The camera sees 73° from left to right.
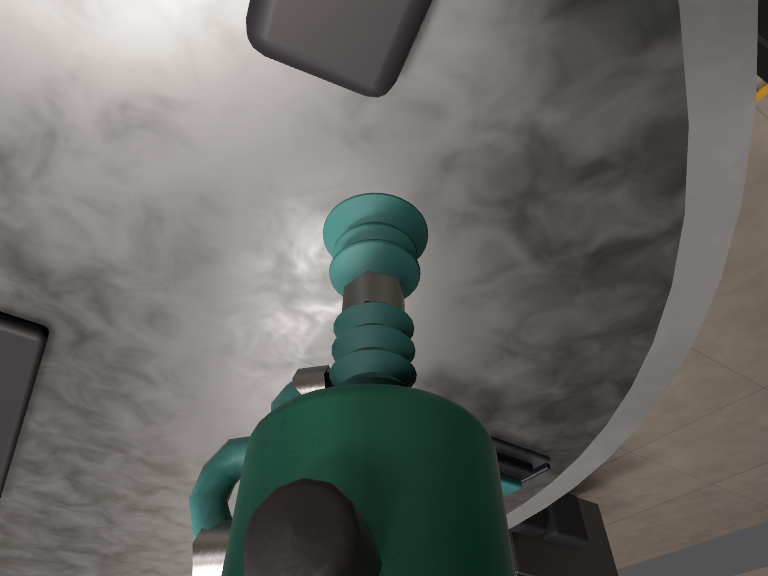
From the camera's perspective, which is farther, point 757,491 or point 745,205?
point 757,491

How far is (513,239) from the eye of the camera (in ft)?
1.38

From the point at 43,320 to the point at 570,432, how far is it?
0.59m

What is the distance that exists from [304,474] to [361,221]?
0.06 meters

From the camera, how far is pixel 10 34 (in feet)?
1.00

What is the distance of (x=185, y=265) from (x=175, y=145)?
4.54 inches

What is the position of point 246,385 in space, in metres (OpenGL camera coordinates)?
(-0.149, -0.106, -0.567)

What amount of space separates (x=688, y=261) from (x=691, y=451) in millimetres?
2719

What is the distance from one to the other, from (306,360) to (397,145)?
0.26 meters

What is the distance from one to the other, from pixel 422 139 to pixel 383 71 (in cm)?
7.1

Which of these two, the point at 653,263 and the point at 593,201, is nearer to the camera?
the point at 593,201

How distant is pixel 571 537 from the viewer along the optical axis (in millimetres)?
2322

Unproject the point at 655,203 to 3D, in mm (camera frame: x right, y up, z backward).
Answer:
(204, 64, -394)

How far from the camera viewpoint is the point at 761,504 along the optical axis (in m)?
3.14

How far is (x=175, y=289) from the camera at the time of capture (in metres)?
0.46

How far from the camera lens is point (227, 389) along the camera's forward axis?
1.879 ft

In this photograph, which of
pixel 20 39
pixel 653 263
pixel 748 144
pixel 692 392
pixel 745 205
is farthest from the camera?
pixel 692 392

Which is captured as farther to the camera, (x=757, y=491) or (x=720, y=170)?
(x=757, y=491)

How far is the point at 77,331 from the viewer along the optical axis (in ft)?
1.65

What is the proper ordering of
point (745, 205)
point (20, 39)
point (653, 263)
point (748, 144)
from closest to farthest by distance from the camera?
1. point (20, 39)
2. point (748, 144)
3. point (653, 263)
4. point (745, 205)

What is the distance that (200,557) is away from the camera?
0.251 ft

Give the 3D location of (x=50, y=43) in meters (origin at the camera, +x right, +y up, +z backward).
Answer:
(-0.198, 0.145, -0.310)

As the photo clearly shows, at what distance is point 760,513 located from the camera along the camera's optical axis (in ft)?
10.64
